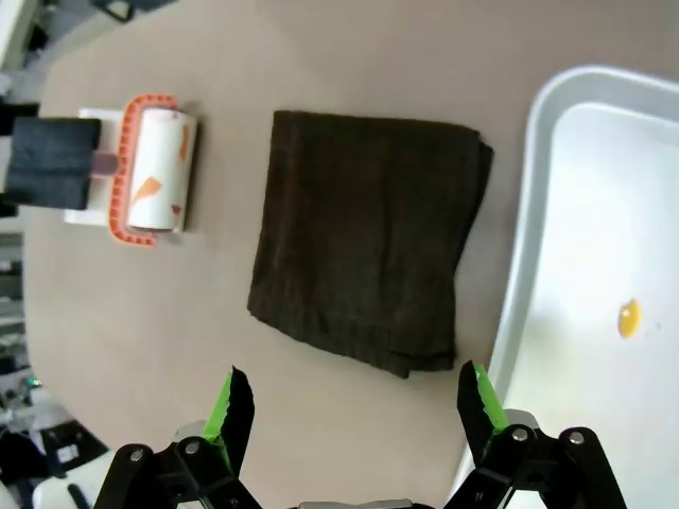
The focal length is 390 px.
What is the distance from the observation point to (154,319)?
36.3 cm

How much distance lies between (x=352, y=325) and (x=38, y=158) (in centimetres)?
28.8

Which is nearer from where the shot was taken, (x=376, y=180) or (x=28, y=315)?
(x=376, y=180)

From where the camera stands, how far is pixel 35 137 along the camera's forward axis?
0.236 meters

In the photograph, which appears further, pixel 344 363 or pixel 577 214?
pixel 344 363

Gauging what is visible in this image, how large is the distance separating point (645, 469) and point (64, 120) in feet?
1.756

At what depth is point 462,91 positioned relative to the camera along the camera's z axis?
0.758 ft

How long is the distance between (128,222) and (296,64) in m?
0.191

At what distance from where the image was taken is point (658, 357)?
7.26 inches

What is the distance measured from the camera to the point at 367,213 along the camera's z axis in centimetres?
25.4

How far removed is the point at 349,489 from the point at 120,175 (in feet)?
1.064

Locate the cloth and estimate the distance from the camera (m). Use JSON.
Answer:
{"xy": [371, 233], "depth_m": 0.252}

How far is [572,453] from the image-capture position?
0.076 m

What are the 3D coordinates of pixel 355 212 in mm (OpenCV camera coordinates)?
(8, -34, 257)

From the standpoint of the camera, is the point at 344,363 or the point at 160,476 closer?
the point at 160,476

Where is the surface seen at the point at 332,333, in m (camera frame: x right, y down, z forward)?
(-0.008, 0.049, 0.264)

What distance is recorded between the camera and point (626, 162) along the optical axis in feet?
0.622

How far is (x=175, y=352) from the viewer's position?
0.353 metres
